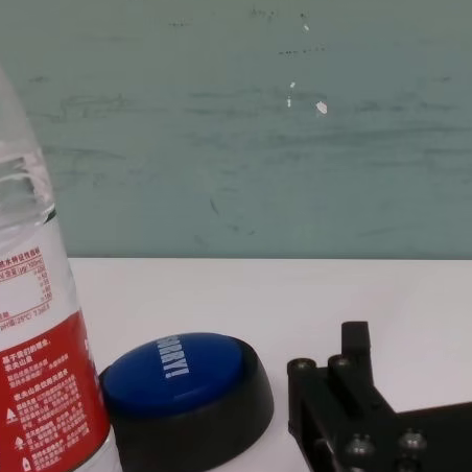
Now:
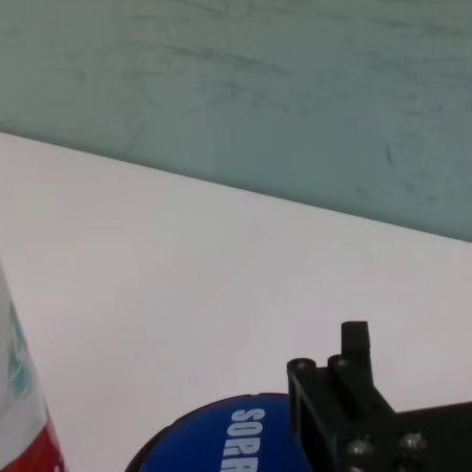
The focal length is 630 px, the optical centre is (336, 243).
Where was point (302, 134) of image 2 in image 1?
[141, 202]
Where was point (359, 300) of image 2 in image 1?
[212, 303]
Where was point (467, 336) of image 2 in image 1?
[292, 306]
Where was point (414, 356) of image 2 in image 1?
[259, 323]
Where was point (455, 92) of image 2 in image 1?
[255, 153]
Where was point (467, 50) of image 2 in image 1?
[258, 125]
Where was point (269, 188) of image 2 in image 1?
[116, 252]
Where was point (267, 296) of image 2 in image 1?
[140, 314]
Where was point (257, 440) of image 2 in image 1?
[176, 346]
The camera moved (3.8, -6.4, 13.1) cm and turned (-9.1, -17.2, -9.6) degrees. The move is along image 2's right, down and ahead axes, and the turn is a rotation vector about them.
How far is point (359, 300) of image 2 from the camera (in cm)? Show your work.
Match in image 1: (212, 303)
Lens distortion: small
With the camera's turn undone = (212, 303) rotated by (9.1, 17.2, 9.6) degrees = (403, 197)
Parallax in y = 197 - 300 = -103 px
Pixels from centre = 197 - 243 = -46 px
Depth = (focal length * move down - pixels from centre * move ahead) / parallax = (630 * (-6.4) - (-46) * 13.1) / (-103) = (-4032 - (-602.6)) / (-103) = -3429.4 / (-103) = 33.3 cm
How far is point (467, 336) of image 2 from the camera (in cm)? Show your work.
Match in image 1: (292, 306)
Lens distortion: small
With the camera's turn undone = (292, 306) rotated by (9.1, 17.2, 9.6) degrees = (481, 214)
Parallax in y = 214 - 336 = -122 px
Pixels from centre = 214 - 243 = -29 px
Depth = (focal length * move down - pixels from centre * move ahead) / parallax = (630 * (-6.4) - (-29) * 13.1) / (-122) = (-4032 - (-379.9)) / (-122) = -3652.1 / (-122) = 29.9 cm
